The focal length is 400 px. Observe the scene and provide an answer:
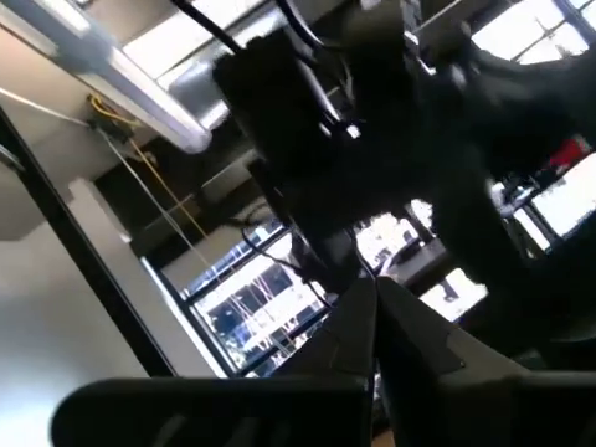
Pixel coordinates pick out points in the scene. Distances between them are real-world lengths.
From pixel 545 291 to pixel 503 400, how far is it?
0.808ft

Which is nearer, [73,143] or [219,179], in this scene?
[73,143]

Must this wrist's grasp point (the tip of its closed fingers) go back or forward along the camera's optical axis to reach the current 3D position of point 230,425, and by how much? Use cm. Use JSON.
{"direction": "back", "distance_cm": 7.1}

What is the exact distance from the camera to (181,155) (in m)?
3.671

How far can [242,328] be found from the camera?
3.577 m

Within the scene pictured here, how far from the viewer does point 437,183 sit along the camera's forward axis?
252mm

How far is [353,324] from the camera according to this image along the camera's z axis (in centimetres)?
7.5

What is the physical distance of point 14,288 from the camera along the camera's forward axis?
3.128 m

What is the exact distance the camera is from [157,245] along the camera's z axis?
12.008 ft

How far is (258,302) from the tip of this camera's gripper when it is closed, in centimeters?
355.2

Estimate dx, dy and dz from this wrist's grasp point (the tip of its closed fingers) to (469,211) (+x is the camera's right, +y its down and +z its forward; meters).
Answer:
(0.088, -0.026, 0.139)

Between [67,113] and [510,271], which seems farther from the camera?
[67,113]

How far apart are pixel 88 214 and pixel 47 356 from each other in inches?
47.12

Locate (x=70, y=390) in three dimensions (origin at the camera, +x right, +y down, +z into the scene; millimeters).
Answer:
(-1537, 1135, 2873)

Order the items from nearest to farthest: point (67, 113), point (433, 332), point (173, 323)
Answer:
point (433, 332) → point (67, 113) → point (173, 323)

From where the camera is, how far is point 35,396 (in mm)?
2683

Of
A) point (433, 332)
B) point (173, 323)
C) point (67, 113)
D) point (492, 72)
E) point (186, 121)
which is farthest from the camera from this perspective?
point (173, 323)

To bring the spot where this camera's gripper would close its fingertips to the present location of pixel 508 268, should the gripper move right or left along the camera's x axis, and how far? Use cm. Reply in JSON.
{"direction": "right", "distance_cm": 11.3}

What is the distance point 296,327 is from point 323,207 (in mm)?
3386

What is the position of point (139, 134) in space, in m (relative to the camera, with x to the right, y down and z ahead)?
(-1.317, -0.746, 3.520)

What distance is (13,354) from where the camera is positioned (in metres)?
2.774

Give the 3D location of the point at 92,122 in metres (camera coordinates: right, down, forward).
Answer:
(-1.514, -0.752, 3.140)

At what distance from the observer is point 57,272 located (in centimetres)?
346.3

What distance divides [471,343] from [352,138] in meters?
0.213

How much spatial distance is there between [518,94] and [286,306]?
343.2 centimetres

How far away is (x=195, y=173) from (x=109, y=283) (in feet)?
9.769

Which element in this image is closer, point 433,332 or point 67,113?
point 433,332
